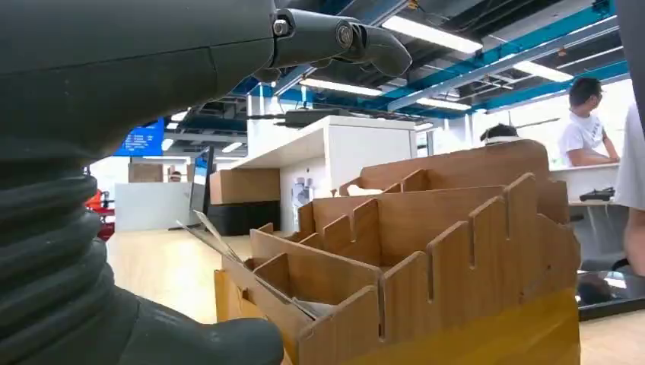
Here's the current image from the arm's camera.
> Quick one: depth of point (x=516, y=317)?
about 15.0 cm
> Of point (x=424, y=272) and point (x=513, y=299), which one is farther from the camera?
point (x=513, y=299)
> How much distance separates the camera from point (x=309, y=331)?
about 10.6 cm
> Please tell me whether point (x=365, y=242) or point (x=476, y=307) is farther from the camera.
point (x=365, y=242)
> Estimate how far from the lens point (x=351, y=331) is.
about 11.2 cm
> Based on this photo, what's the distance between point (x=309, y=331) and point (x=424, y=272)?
about 4.9 cm
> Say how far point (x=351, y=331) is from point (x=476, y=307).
about 6.1 cm
